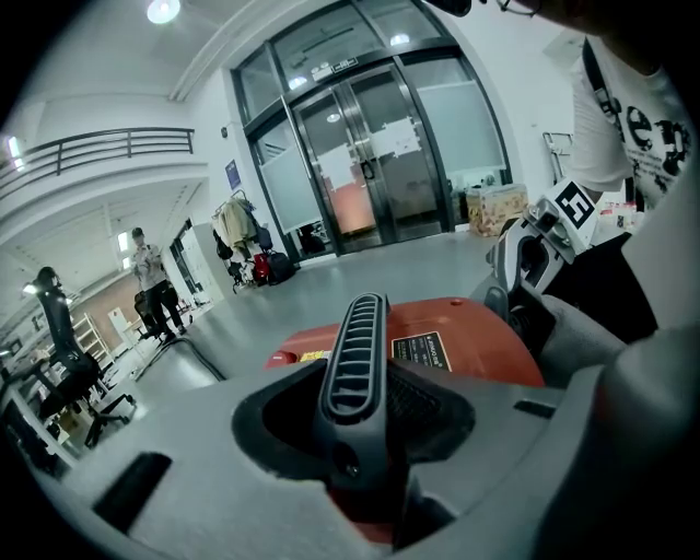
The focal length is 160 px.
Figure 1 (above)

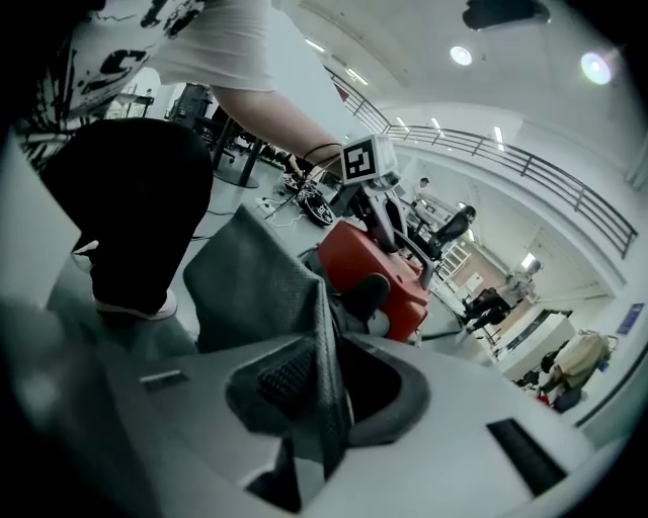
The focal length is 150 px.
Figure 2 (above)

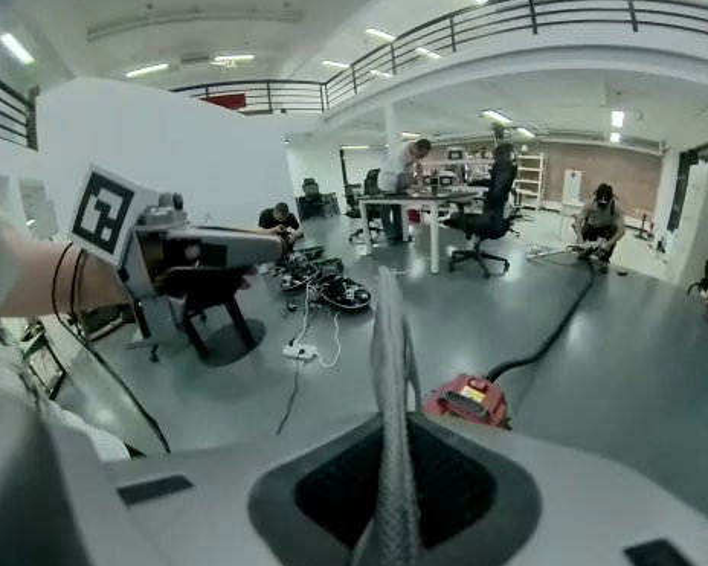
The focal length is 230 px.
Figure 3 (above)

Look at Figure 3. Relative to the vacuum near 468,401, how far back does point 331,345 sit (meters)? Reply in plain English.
The depth of point 331,345 exceeds that of the vacuum near 468,401 by 1.0m.
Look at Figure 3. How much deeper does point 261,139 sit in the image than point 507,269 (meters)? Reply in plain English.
The extra depth of point 261,139 over point 507,269 is 1.7m.
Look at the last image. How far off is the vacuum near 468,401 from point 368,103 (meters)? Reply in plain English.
The segment joining point 368,103 and the vacuum near 468,401 has a length of 5.5m.
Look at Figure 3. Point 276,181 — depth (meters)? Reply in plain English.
The camera is separated from point 276,181 by 4.1m.
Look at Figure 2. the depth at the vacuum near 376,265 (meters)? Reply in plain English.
The distance between the lens and the vacuum near 376,265 is 0.2m.
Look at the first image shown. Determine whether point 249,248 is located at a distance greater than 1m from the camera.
yep
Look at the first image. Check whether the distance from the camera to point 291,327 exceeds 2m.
nope
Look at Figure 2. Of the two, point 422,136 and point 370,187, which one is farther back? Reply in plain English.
Between point 422,136 and point 370,187, the one lying at greater depth is point 422,136.
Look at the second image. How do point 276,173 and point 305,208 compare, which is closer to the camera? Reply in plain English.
Checking point 276,173 against point 305,208, the one with less depth is point 305,208.
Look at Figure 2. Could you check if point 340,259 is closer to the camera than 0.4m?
yep
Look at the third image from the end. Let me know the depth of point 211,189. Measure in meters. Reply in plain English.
Point 211,189 lies at roughly 2.5m from the camera.
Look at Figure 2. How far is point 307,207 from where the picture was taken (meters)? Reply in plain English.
Relative to the camera, point 307,207 sits at a depth of 1.6m.
